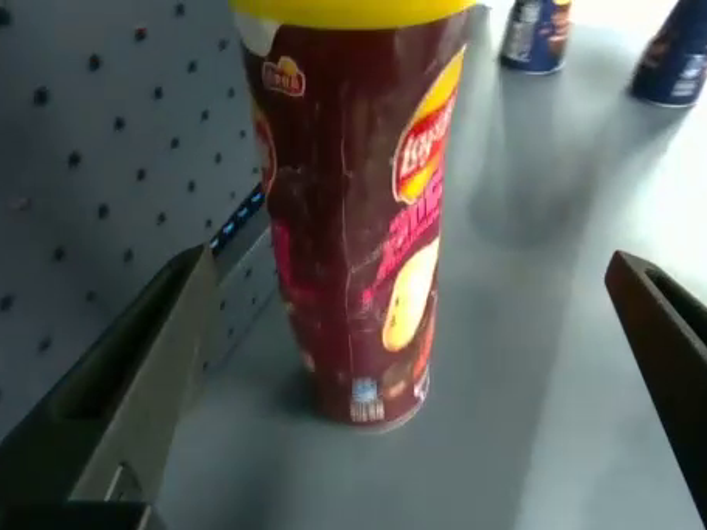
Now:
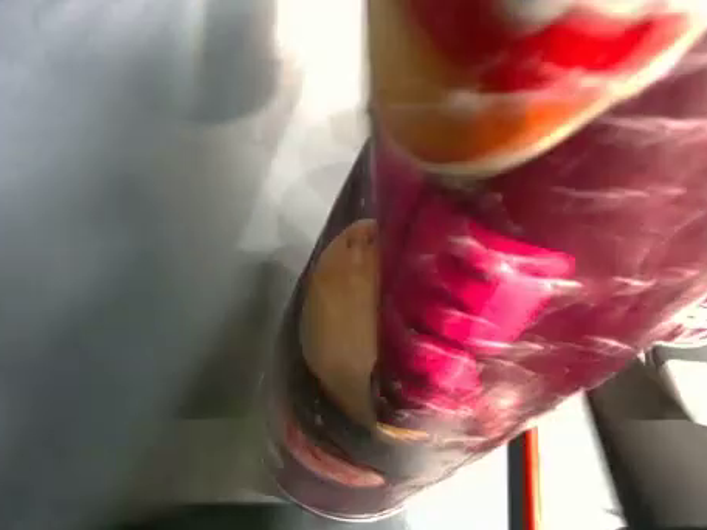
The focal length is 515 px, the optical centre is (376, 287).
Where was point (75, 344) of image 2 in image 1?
[471, 400]
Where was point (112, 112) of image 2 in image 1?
[465, 238]
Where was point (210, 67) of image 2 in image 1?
[524, 203]
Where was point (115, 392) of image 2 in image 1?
[500, 435]
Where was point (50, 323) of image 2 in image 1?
[454, 383]
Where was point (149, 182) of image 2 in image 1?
[497, 291]
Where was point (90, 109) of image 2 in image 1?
[451, 236]
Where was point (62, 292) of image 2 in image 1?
[458, 364]
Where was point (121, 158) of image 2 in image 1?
[477, 273]
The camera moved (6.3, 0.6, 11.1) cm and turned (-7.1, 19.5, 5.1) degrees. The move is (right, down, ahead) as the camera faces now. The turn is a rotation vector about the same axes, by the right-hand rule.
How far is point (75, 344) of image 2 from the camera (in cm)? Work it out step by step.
In image 1: (471, 400)
Lens distortion: small
Without the rotation = (471, 400) rotated by (7.1, -19.5, -5.1) degrees = (301, 333)
Parallax in x = 301 - 75 = 226 px
Pixels from centre = 301 - 376 = -75 px
Depth = (focal length × move right - pixels from centre × move ahead) / parallax = (515 × 6.3 - (-75) × 11.1) / 226 = (3244.5 - (-832.5)) / 226 = 4077 / 226 = 18.0 cm
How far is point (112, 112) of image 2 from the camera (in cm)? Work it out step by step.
In image 1: (465, 238)
Lens distortion: small
Without the rotation = (465, 238) rotated by (7.1, -19.5, -5.1) degrees = (280, 172)
Parallax in x = 280 - 112 = 168 px
Pixels from centre = 280 - 376 = -96 px
Depth = (focal length × move right - pixels from centre × move ahead) / parallax = (515 × 6.3 - (-96) × 11.1) / 168 = (3244.5 - (-1065.6)) / 168 = 4310.1 / 168 = 25.7 cm
